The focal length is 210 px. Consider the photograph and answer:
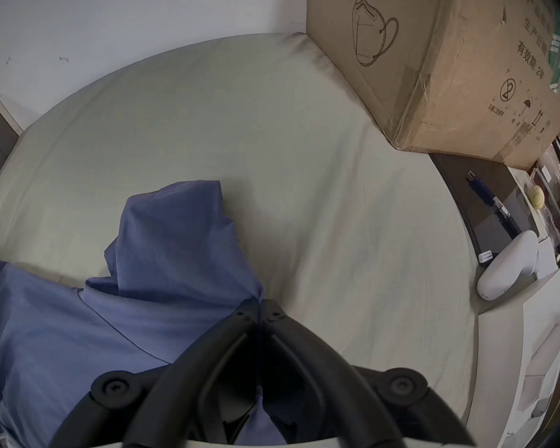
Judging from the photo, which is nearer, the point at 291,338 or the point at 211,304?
the point at 291,338

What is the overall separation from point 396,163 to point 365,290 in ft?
0.515

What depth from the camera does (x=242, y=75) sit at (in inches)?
12.20

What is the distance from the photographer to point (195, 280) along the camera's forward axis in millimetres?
134

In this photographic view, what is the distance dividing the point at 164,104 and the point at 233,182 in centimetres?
23.1

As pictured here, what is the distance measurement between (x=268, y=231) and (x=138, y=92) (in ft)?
1.406

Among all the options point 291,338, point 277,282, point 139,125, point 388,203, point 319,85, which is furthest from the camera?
point 319,85

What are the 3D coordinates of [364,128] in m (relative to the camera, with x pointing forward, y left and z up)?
(0.244, -0.115, 0.125)

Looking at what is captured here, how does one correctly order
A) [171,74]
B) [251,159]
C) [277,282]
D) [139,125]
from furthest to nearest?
[171,74]
[139,125]
[251,159]
[277,282]

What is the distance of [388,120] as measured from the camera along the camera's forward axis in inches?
9.24

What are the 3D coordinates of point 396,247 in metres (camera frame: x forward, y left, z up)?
(0.171, -0.107, -0.022)

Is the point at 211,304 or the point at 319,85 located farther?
the point at 319,85

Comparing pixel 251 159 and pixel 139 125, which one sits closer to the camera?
pixel 251 159

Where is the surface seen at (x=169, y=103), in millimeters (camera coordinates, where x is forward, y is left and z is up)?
(275, 183, 204)

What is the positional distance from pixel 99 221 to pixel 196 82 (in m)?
0.300

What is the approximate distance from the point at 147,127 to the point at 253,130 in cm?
17.3

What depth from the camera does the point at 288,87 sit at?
287 millimetres

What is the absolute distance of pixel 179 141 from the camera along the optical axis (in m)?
0.229

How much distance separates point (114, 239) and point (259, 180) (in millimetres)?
166

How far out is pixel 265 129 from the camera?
236 mm

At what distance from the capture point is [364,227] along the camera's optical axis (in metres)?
0.179

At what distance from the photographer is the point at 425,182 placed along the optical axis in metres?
0.208

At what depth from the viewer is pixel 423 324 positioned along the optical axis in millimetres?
140
